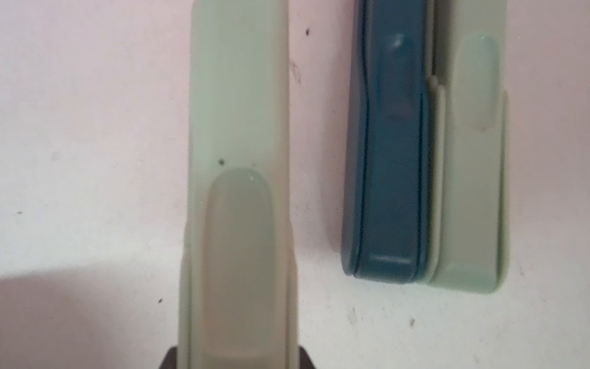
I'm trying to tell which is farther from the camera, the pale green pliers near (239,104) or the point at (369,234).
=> the point at (369,234)
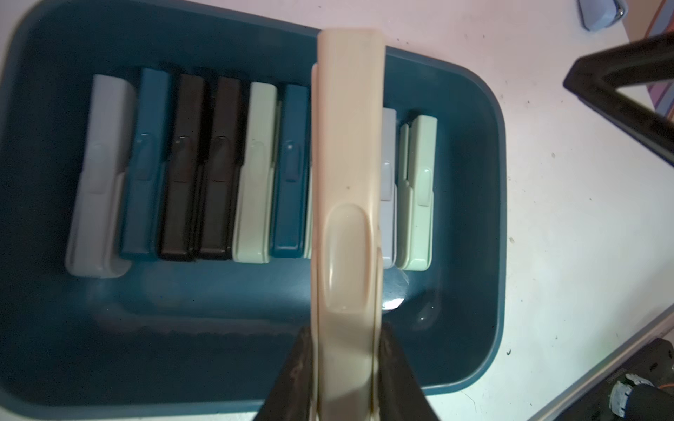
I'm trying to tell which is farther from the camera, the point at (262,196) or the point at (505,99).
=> the point at (505,99)
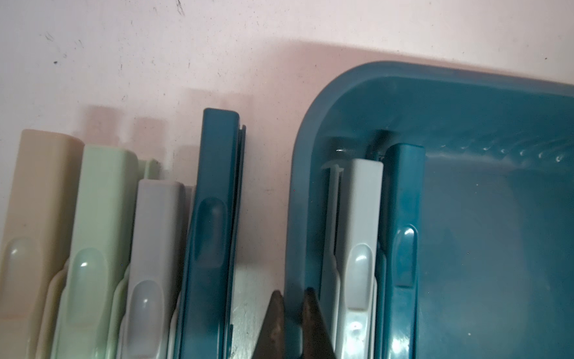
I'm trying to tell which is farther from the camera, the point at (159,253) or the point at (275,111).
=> the point at (275,111)
